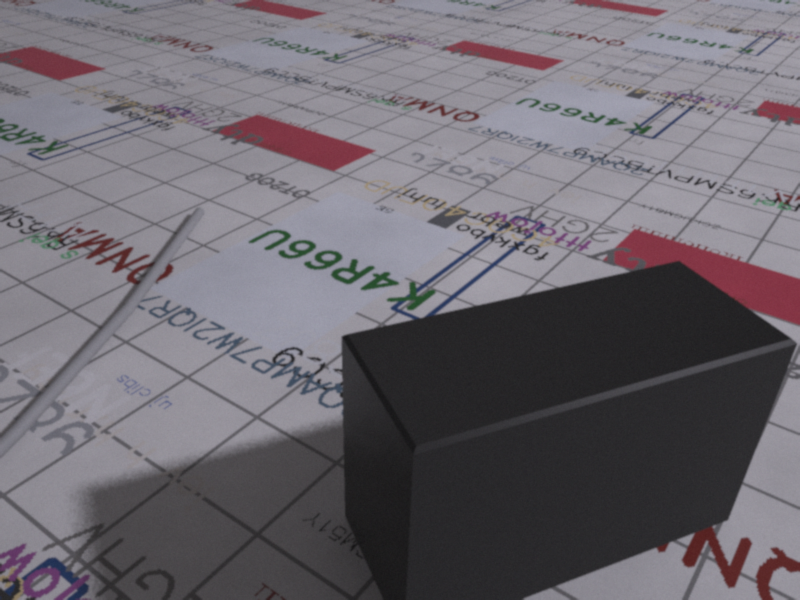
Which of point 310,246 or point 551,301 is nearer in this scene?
point 551,301

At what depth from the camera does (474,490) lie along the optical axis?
0.154m

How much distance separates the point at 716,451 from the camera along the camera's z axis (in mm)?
185

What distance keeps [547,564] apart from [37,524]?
0.135 meters

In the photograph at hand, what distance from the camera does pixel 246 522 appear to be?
204 millimetres

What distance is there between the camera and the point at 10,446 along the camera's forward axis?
0.223m

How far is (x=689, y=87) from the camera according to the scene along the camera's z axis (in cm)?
55.2

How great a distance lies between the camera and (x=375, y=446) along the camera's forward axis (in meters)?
0.163

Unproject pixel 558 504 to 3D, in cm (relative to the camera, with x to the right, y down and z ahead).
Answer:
(3.6, 4.6, 16.9)

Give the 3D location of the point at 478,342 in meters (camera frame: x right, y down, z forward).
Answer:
(0.018, 0.010, 0.170)

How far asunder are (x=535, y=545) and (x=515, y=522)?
0.013 meters

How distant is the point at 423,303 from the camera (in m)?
0.298

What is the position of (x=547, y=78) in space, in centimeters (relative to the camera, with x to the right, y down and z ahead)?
(11.1, -16.7, 56.2)

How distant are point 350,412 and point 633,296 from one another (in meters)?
0.077

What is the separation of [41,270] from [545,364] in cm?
23.6

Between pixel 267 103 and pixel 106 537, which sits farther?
pixel 267 103

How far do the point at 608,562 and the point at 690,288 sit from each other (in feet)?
0.242

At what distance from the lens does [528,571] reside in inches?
7.05

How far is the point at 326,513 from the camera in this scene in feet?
0.679

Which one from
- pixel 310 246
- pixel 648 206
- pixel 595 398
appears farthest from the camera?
pixel 648 206

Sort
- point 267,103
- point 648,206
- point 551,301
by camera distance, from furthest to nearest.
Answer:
point 267,103 → point 648,206 → point 551,301

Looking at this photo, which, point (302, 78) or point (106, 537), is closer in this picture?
point (106, 537)

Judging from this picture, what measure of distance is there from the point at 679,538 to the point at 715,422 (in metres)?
0.042
